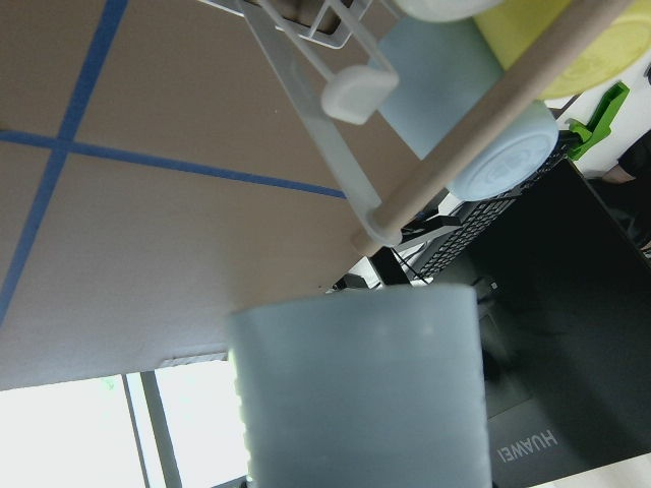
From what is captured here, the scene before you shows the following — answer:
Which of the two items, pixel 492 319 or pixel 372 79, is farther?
pixel 492 319

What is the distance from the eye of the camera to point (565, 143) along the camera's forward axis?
0.80 m

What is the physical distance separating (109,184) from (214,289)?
22.6 centimetres

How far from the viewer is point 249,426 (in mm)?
110

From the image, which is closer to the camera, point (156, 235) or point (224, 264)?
point (156, 235)

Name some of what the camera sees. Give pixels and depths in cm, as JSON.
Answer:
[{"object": "light-blue cup", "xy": [356, 397], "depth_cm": 9.6}]

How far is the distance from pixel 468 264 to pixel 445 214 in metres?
0.13

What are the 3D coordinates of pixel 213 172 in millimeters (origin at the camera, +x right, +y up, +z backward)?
(-93, 57, -384)

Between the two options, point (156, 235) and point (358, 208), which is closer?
point (358, 208)

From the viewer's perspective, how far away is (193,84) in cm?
30.8

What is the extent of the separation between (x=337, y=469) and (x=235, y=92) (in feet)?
0.93

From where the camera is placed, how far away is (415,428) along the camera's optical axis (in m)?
0.10

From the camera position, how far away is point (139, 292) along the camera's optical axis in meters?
0.49

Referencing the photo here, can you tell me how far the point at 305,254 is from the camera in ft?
1.87

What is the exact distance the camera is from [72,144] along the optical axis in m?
0.31

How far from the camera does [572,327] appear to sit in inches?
21.82

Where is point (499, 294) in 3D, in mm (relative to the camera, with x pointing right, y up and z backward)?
(237, -71, -643)

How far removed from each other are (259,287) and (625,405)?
0.43 metres
